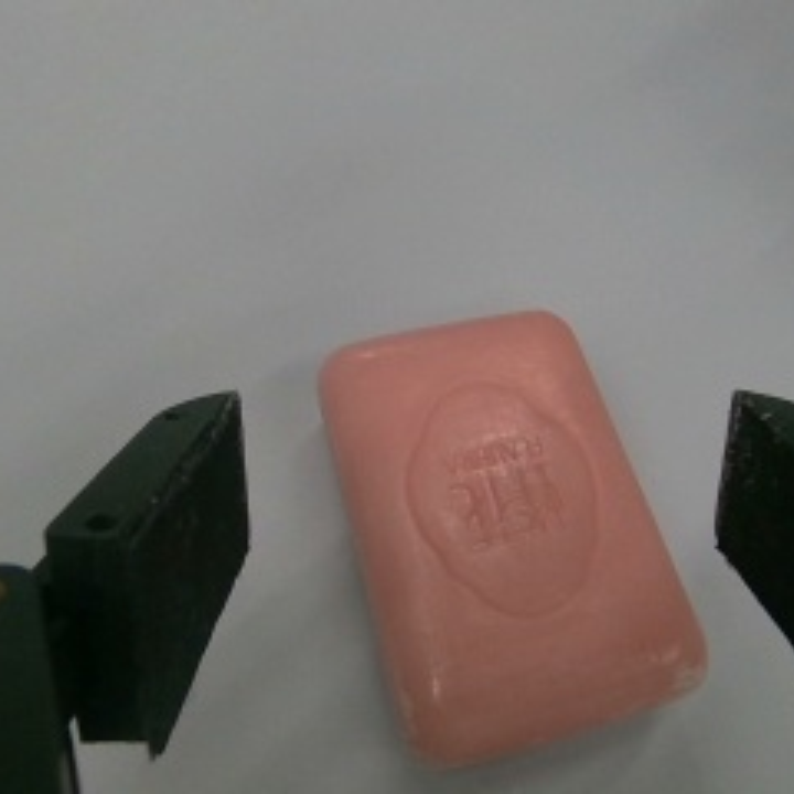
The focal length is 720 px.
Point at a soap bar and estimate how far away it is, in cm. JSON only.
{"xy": [540, 640], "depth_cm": 11.3}
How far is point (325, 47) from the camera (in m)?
0.213
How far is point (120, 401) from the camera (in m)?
0.158
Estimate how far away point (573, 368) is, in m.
0.136
